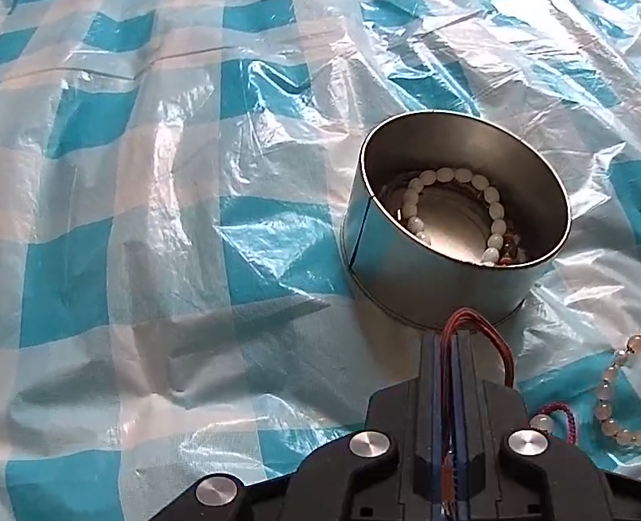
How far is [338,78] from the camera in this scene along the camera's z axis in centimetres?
28.9

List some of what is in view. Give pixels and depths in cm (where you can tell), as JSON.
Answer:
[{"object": "pale bead bracelet", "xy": [630, 382]}, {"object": "blue-and-white checked plastic sheet", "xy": [120, 102], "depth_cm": 27.3}, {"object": "round metal tin", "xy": [430, 253], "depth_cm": 17.8}, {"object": "white bead bracelet", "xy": [439, 201]}]

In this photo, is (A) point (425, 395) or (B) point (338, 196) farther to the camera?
(B) point (338, 196)

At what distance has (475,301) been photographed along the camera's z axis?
19.4 centimetres

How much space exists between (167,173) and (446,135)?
0.14 m

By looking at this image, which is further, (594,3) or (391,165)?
(594,3)

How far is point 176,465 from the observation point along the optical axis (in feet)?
0.52

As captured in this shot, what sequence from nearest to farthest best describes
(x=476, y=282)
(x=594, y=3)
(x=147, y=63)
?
(x=476, y=282), (x=147, y=63), (x=594, y=3)

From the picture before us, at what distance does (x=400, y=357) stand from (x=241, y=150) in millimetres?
129

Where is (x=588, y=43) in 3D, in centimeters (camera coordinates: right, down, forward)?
(21.0, -17.7, 32.4)

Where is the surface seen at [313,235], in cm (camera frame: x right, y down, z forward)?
(-0.3, -1.1, 22.8)

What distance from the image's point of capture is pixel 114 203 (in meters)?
0.22

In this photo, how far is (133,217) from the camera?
217mm

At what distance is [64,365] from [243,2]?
0.31 m

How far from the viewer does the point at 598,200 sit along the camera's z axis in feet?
0.81

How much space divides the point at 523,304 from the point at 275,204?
5.09 inches

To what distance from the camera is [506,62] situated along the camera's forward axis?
313mm

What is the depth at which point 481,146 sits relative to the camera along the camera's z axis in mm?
239
